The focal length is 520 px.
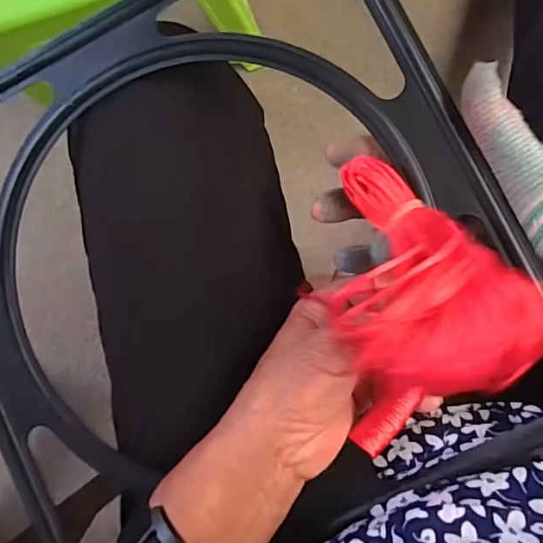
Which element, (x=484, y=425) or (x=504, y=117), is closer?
(x=504, y=117)

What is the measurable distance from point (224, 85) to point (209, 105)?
0.031m

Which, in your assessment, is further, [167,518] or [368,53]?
[368,53]

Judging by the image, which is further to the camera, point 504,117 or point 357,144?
point 357,144

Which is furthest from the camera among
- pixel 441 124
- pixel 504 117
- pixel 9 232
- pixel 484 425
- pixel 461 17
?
pixel 461 17

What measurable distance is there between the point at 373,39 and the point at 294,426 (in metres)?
0.672

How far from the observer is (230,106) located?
0.349 metres

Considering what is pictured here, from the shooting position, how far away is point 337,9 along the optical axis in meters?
0.759

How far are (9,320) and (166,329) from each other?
100mm

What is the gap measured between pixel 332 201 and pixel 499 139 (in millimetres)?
93

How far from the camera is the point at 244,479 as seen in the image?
0.269 m

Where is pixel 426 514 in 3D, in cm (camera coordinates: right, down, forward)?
(7.3, 11.0, 24.4)

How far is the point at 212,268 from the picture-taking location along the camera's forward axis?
0.327 m

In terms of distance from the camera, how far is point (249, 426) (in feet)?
0.873

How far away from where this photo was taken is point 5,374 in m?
0.345

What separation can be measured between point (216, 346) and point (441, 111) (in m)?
0.194

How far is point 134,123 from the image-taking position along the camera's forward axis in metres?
0.315

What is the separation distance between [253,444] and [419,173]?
16.5 centimetres

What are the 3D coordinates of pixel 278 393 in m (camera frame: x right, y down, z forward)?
(0.005, 0.058, 0.261)

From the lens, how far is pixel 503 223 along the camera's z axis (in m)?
0.263

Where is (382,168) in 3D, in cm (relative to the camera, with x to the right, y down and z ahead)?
(5.8, -5.4, 25.6)

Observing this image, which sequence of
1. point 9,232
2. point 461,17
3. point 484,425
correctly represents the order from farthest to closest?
point 461,17, point 9,232, point 484,425

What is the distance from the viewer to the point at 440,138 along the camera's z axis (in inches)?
10.59
